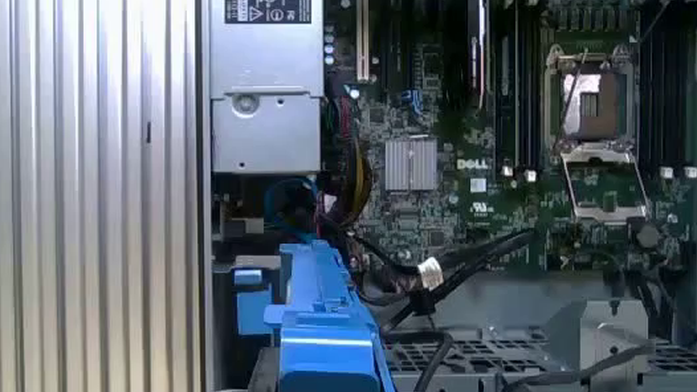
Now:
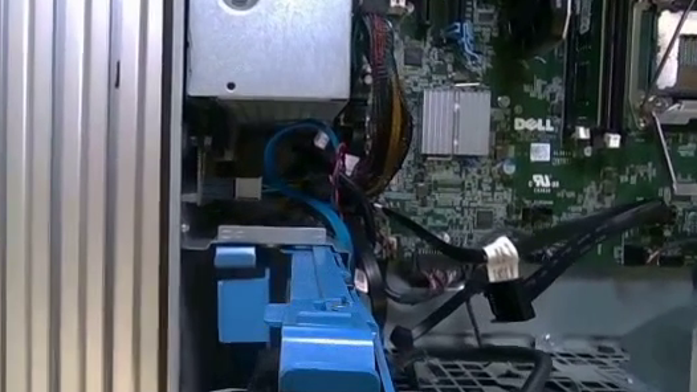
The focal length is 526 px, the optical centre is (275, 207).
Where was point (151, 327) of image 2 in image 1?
[181, 330]
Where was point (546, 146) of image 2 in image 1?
[482, 180]
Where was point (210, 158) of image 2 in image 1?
[228, 208]
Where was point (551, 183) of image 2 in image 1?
[488, 208]
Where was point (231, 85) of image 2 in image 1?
[242, 164]
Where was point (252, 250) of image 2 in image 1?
[259, 272]
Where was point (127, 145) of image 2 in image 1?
[158, 188]
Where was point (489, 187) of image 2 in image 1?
[439, 213]
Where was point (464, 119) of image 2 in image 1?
[417, 163]
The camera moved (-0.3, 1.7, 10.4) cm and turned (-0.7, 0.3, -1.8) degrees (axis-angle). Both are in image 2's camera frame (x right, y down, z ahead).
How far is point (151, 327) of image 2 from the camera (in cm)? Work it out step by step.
Same point in image 1: (181, 330)
Lens distortion: small
With the camera's turn undone = (181, 330) rotated by (0.7, -0.3, 1.8) degrees = (175, 320)
Parallax in x = 175 - 151 = 24 px
Pixels from centre = 175 - 275 = -100 px
Depth = (focal length × move right - pixels from centre × move ahead) / parallax = (526 × (-0.3) - (-100) × 10.4) / 24 = (-157.8 - (-1040)) / 24 = 882.2 / 24 = 36.8 cm
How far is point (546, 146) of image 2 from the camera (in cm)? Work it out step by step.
Same point in image 1: (482, 180)
Lens distortion: small
With the camera's turn undone = (482, 180) rotated by (0.7, -0.3, 1.8) degrees = (480, 180)
Parallax in x = 480 - 546 = -66 px
Pixels from centre = 480 - 275 = 205 px
Depth = (focal length × move right - pixels from centre × move ahead) / parallax = (526 × (-0.3) - 205 × 10.4) / (-66) = (-157.8 - 2132) / (-66) = -2289.8 / (-66) = 34.7 cm
